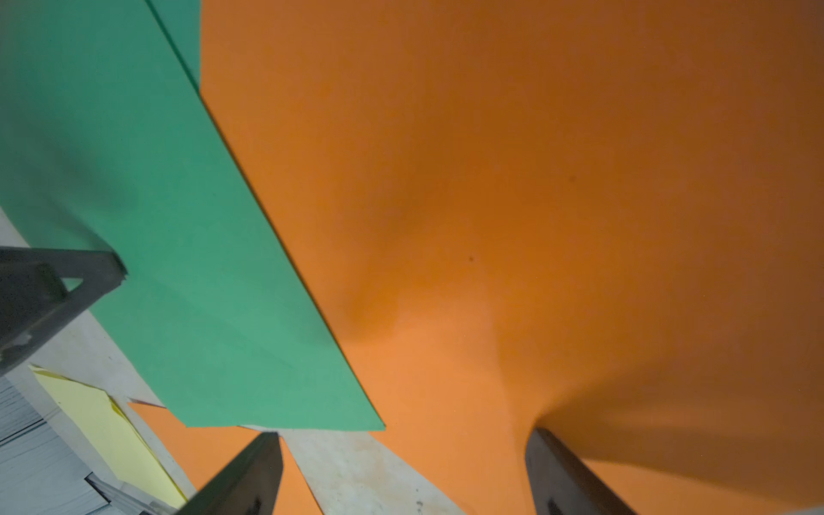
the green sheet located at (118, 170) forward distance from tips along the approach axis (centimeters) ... 5.9
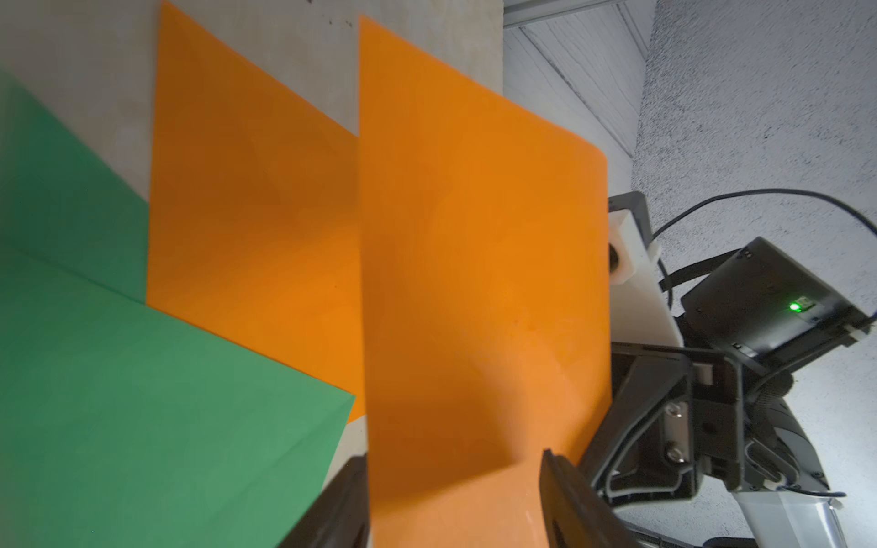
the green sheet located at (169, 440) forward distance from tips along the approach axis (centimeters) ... 2.1
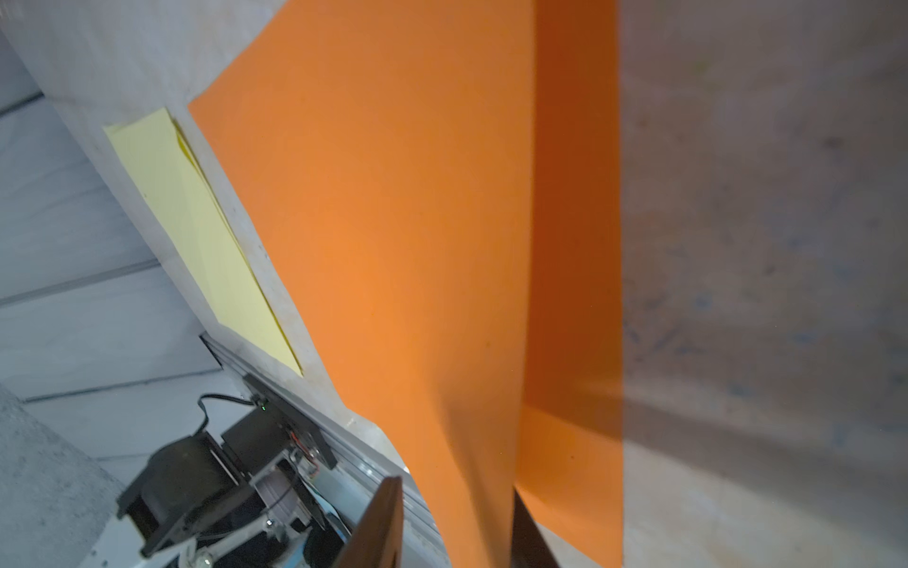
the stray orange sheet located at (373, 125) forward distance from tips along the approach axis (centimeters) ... 2.5
